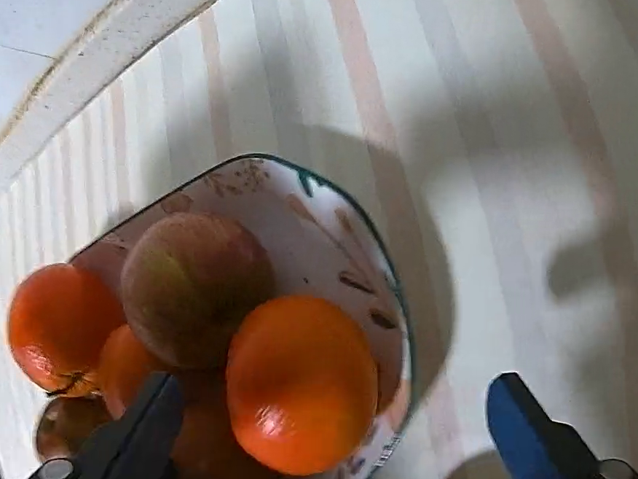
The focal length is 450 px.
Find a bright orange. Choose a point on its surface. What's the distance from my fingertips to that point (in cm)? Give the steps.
Where the fingertips would meet: at (337, 382), depth ≈ 12.9 cm
Bright orange: at (301, 368), depth ≈ 12.9 cm
Ahead = object depth − fingertip depth = 12.9 − 12.9 = 0.0 cm
Right of the fingertips ≈ -1.0 cm
Down from the fingertips ≈ -0.4 cm
Total distance = √(ahead² + right² + down²) = √(0.0² + (-1.0)² + (-0.4)²) = 1.1 cm
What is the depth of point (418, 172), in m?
0.178
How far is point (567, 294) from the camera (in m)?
0.150
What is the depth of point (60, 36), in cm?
23.6
